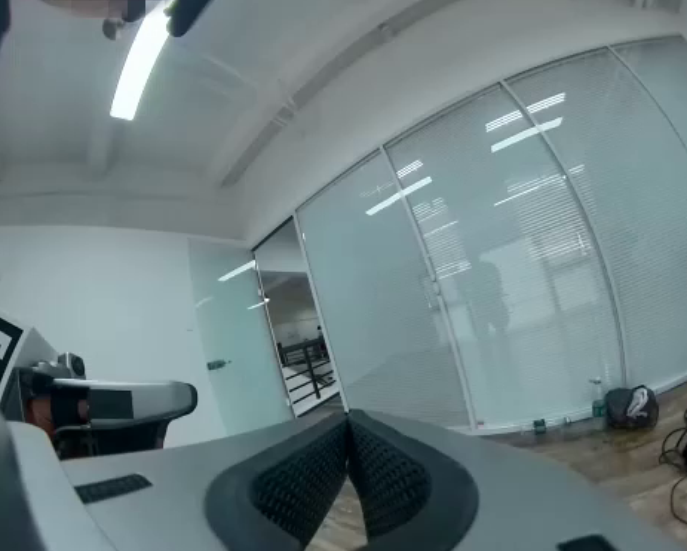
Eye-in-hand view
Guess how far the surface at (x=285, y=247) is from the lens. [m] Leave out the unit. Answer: 2.665
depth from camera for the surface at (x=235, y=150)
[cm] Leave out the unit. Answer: 250.3
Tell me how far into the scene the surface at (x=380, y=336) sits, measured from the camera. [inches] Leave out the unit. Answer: 68.5
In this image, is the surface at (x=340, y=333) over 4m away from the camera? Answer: no
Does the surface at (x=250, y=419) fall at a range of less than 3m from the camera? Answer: yes
